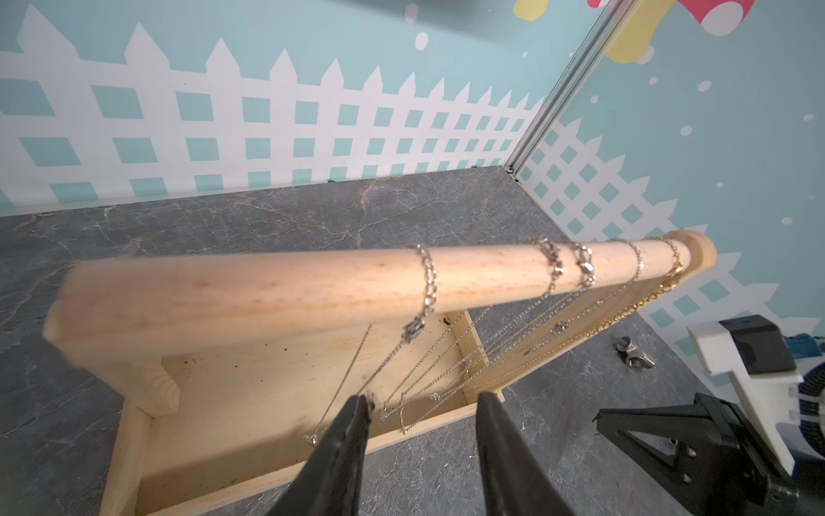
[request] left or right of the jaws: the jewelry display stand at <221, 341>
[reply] left
